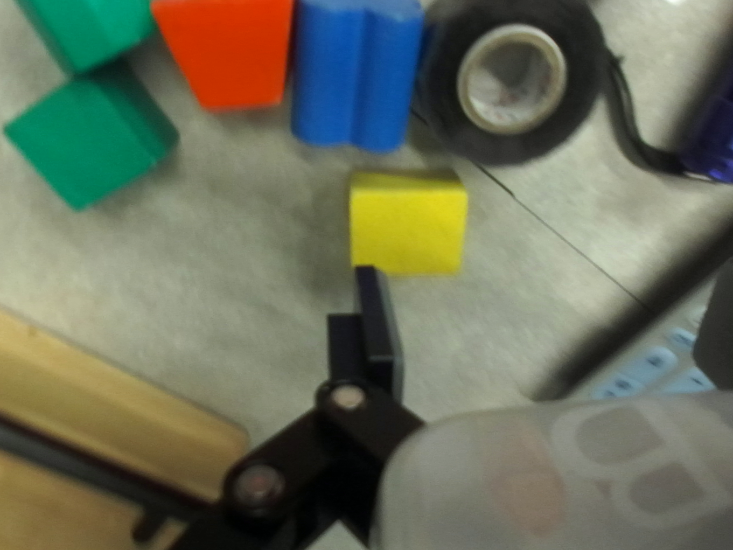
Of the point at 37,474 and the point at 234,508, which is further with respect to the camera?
the point at 37,474

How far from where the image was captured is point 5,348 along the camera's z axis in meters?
0.249

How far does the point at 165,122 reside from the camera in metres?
0.210

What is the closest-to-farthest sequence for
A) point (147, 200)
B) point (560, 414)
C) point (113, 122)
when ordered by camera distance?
1. point (560, 414)
2. point (113, 122)
3. point (147, 200)

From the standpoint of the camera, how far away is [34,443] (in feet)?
0.661

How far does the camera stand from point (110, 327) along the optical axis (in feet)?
0.908

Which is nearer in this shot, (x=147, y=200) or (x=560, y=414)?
(x=560, y=414)

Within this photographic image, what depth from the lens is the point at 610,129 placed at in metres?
0.217

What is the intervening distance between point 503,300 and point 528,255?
0.082 feet

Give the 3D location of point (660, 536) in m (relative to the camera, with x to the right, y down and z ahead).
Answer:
(0.033, 0.029, 0.066)

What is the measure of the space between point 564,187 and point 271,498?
18.1cm

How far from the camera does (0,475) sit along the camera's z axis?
8.36 inches

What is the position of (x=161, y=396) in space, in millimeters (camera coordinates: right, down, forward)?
(-103, 61, 286)

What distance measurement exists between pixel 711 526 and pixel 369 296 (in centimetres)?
7.7

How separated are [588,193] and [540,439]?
6.90 inches

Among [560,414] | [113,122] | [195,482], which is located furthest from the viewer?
[195,482]

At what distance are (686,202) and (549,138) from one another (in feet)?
0.270

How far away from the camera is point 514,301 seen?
10.40 inches

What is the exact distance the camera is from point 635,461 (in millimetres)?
75

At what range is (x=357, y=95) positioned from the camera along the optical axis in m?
0.178

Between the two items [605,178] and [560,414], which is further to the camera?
[605,178]

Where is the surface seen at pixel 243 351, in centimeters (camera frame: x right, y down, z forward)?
(-6.1, 3.8, 28.5)

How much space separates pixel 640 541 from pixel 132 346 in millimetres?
263
